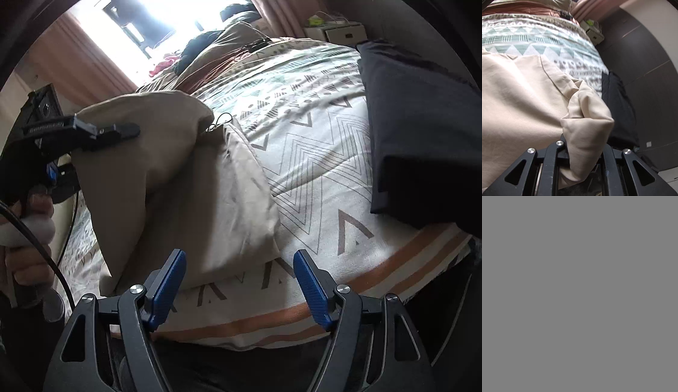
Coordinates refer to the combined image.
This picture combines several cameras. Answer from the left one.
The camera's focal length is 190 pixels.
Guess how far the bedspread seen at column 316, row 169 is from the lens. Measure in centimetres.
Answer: Around 26.6cm.
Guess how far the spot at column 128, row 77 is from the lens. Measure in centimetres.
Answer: Around 119.8cm.
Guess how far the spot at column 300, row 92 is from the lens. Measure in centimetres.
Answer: Around 41.6cm.
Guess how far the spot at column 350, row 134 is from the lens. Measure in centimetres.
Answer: Around 27.2cm.
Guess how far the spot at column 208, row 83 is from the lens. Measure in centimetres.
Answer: Around 80.3cm.
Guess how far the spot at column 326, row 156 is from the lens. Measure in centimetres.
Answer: Around 27.1cm.
